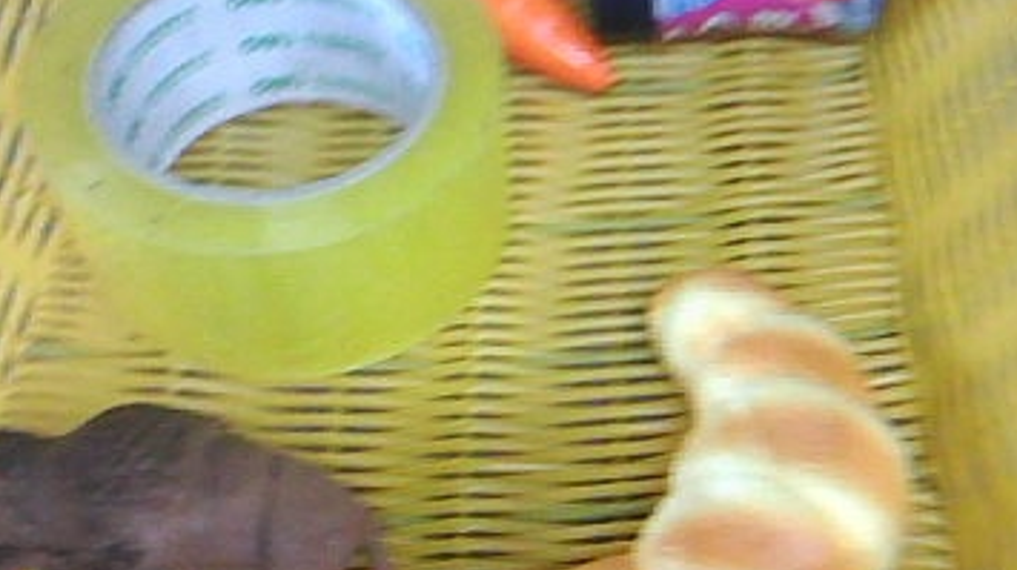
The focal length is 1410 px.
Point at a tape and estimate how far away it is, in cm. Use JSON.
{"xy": [227, 21], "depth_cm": 36.7}
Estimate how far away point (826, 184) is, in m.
0.373
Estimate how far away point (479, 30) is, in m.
0.347
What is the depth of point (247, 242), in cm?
30.5
